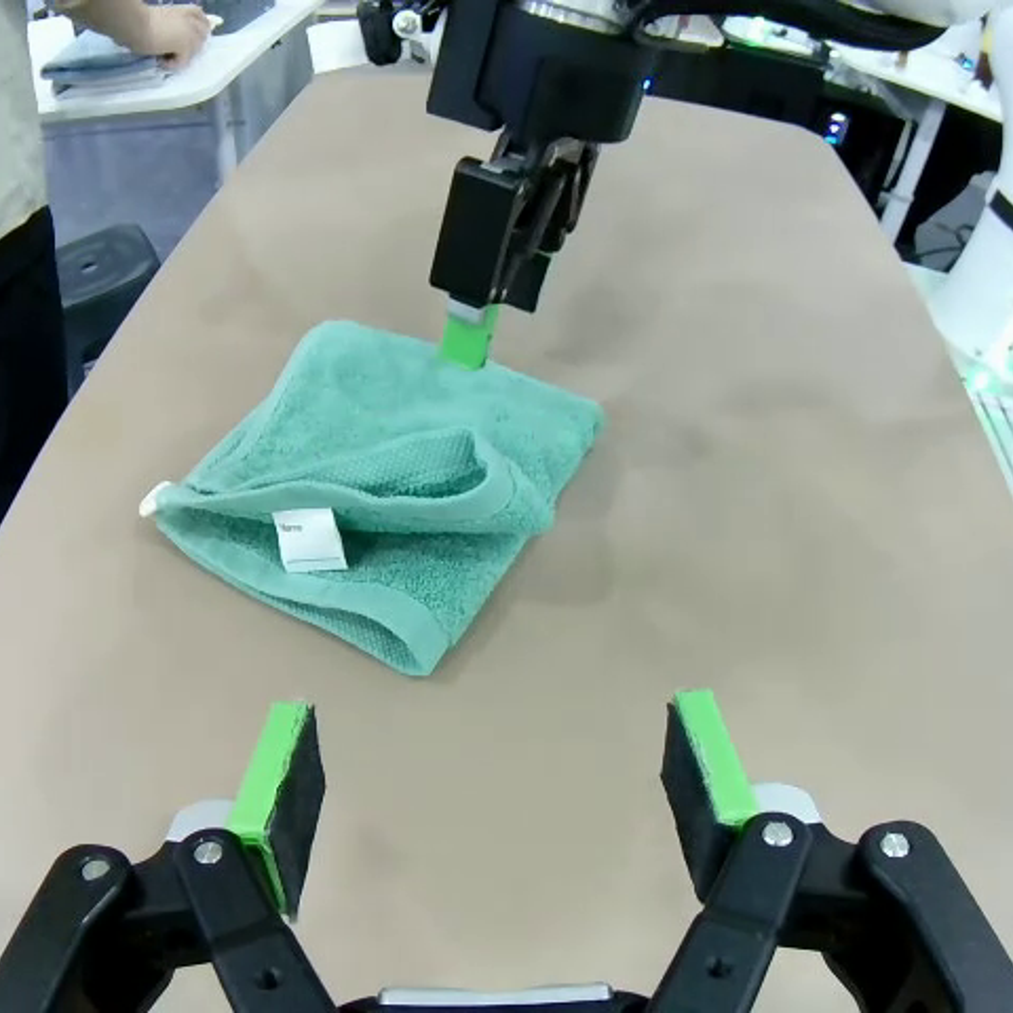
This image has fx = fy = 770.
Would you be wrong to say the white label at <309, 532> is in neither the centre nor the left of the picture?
yes
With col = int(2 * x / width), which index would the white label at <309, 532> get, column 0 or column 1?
column 0
